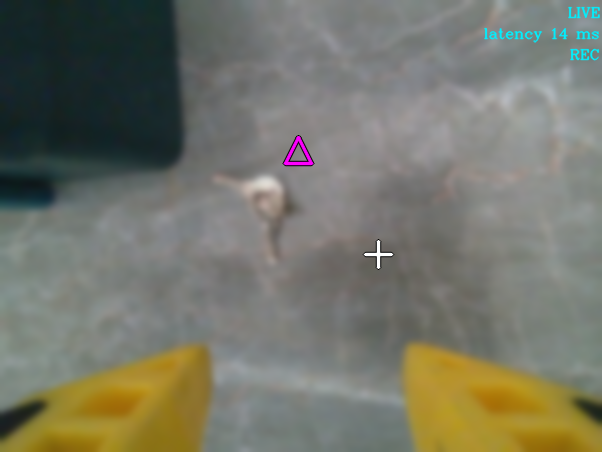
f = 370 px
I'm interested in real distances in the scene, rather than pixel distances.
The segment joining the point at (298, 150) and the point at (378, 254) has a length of 0.05 m.
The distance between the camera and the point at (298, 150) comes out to 0.14 m.
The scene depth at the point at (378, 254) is 0.13 m.
